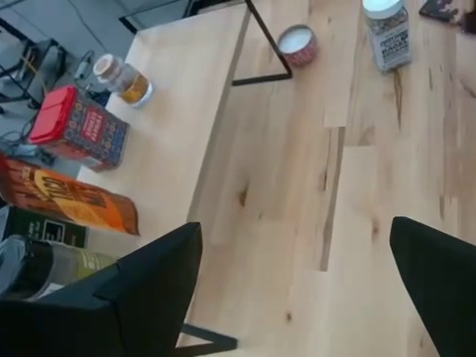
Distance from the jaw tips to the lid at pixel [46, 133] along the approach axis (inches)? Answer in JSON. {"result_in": 8.7}
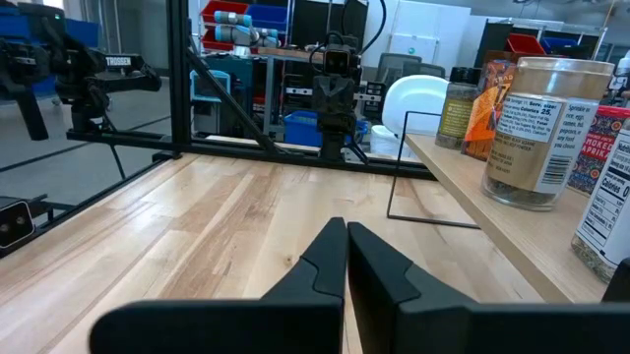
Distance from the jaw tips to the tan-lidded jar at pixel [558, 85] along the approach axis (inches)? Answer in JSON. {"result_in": 5.2}
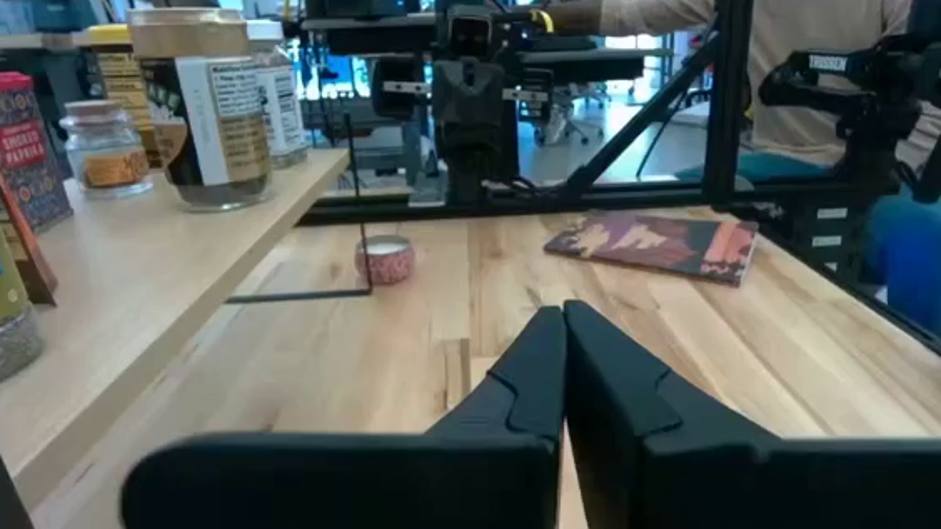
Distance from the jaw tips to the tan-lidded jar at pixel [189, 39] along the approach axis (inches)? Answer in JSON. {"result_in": 9.2}
